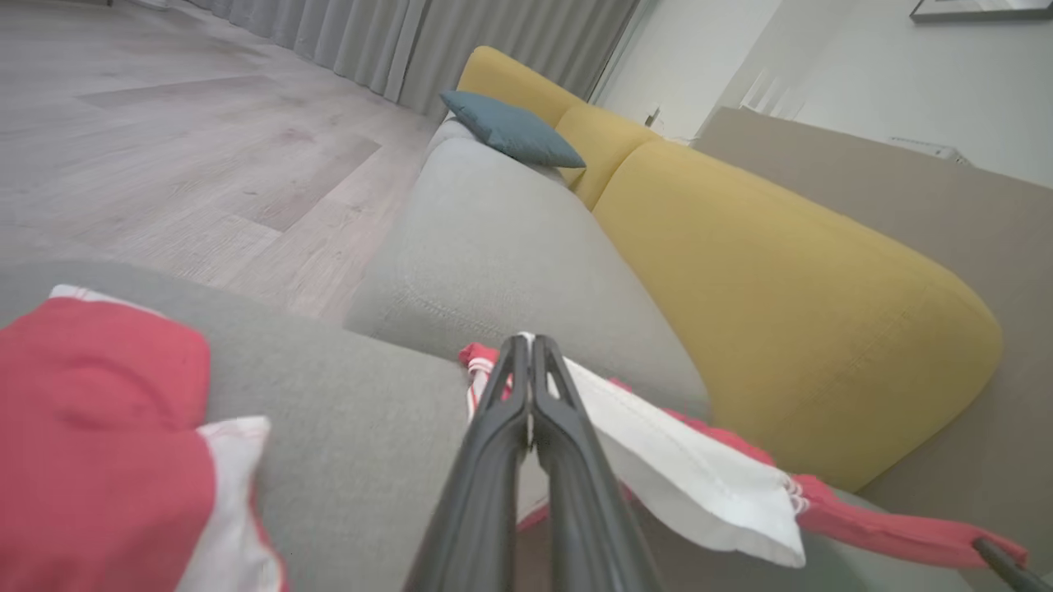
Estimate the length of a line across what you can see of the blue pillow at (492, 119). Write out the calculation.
True size ≈ 64.7 cm
Opposite edges: (441, 94), (585, 166)
Size in the image = √((585 - 441)² + (166 - 94)²) = 161 px
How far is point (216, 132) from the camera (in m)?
1.297
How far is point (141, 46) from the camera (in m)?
1.596
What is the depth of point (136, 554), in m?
0.111
